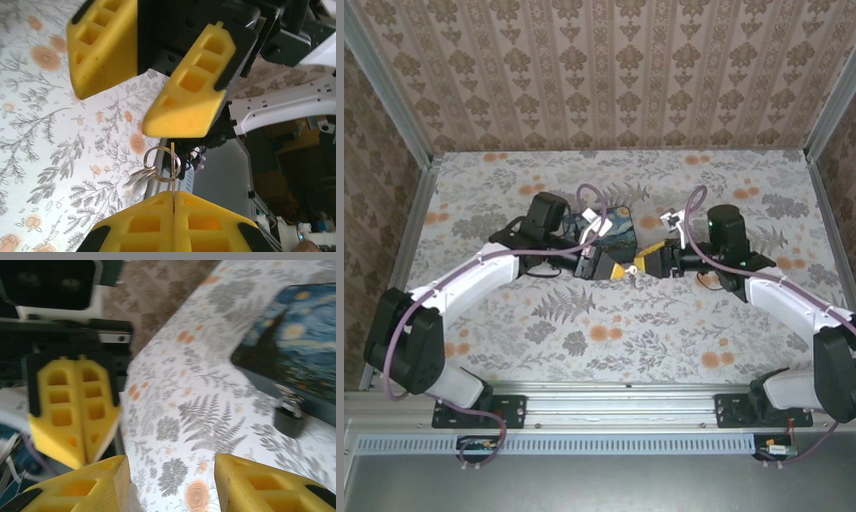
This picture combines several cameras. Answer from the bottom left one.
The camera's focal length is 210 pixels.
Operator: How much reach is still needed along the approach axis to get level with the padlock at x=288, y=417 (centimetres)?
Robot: approximately 12.0 centimetres
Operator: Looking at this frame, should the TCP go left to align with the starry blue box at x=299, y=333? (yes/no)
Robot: no
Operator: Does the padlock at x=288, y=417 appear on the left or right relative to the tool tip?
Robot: right
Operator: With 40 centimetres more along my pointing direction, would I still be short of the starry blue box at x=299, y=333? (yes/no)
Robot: no
